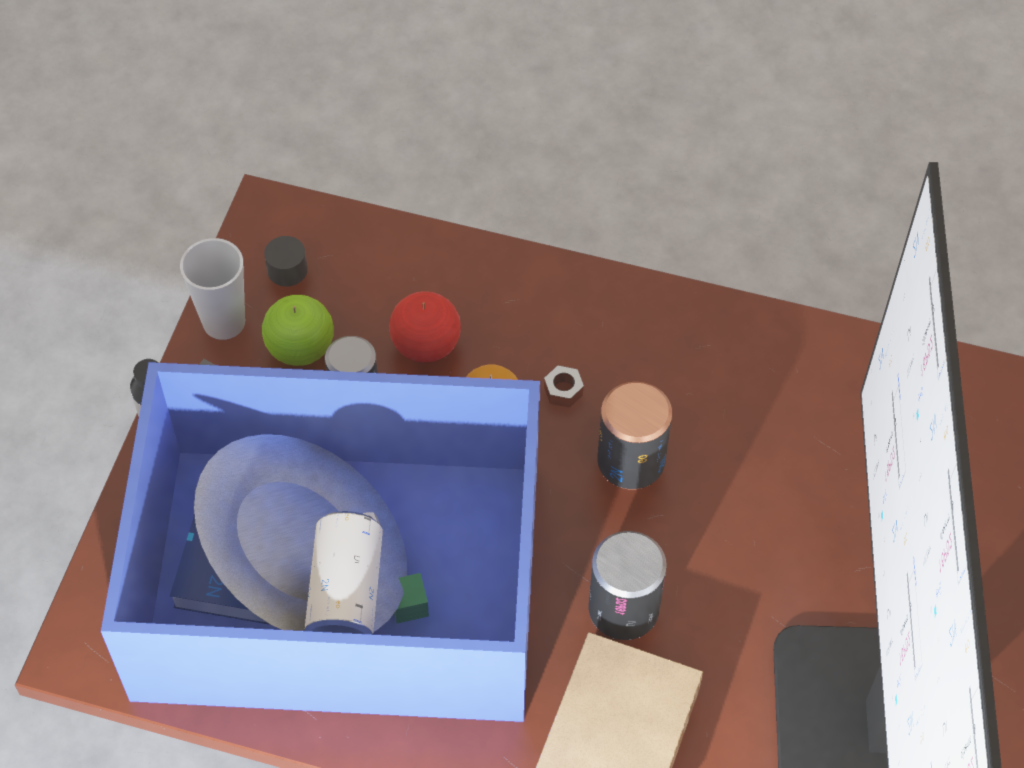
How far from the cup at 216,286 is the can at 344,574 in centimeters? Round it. 47 centimeters.
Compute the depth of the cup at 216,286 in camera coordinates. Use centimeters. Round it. 222 centimeters.
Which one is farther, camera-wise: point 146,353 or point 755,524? Point 146,353.
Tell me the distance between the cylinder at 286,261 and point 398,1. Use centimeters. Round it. 123 centimeters.
